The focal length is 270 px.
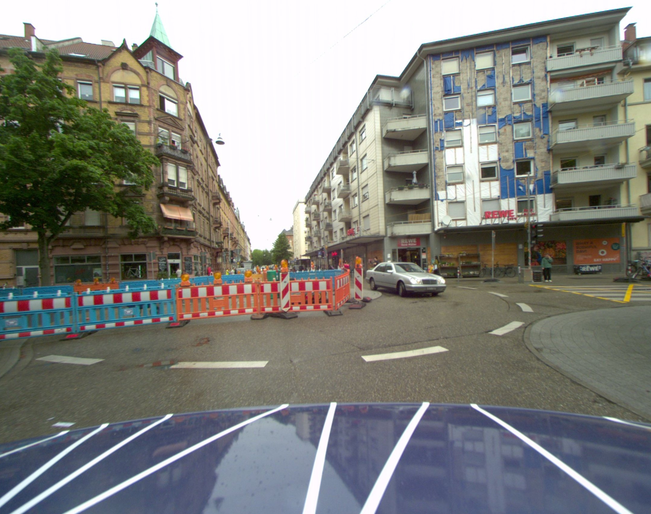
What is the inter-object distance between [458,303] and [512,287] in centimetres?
667

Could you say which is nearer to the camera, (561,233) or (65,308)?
(65,308)

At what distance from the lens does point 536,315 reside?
297 inches

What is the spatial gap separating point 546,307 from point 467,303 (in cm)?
233

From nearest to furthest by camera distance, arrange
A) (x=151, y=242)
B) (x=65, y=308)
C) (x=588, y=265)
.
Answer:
(x=65, y=308), (x=588, y=265), (x=151, y=242)

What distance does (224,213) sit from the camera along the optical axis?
51291mm

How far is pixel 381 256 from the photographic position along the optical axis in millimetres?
23340

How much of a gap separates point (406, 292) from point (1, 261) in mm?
29771

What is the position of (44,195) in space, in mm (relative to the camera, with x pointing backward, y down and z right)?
(-16189, -3424, -15830)

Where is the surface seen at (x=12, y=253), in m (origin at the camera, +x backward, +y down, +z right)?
(-21.76, -0.24, -23.79)

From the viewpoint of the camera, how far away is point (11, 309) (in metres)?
6.35

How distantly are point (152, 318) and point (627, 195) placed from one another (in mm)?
28584

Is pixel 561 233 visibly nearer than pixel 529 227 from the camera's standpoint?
No

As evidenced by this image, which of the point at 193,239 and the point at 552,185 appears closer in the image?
the point at 552,185

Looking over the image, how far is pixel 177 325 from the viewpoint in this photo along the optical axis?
7.38 m

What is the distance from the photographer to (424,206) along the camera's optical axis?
72.4 ft

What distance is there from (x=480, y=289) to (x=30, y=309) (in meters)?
16.6

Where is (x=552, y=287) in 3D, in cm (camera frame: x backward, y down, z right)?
(-1348, 154, 1162)

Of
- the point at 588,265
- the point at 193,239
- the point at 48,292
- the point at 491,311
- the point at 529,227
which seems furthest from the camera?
the point at 193,239

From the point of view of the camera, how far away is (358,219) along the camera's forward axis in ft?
89.7

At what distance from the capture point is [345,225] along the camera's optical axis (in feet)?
119

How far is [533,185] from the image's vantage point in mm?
19426

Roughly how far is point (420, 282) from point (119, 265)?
78.5ft
